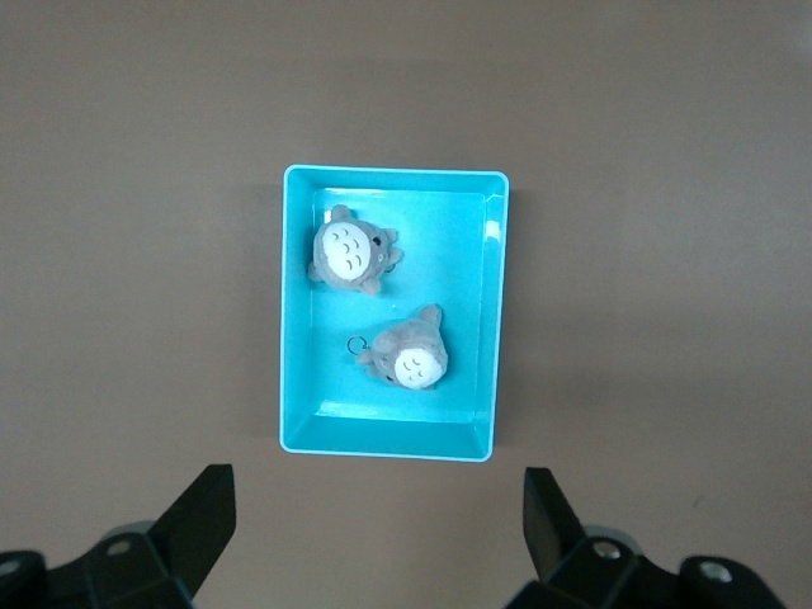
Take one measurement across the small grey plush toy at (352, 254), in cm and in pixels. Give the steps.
Physical span ≈ 10.0 cm
Edge pixels: (316, 236), (388, 272)
Apparent span = sqrt((388 - 316)^2 + (272 - 236)^2) = 80 px
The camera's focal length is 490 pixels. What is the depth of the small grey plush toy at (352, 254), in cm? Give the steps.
Distance = focal length * physical span / apparent span = 490 * 10.0 / 80 = 61.2 cm
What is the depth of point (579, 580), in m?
0.10
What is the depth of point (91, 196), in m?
0.64
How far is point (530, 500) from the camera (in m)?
0.14
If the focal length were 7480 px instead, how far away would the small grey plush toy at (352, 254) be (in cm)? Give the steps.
Distance = focal length * physical span / apparent span = 7480 * 10.0 / 80 = 935.0 cm
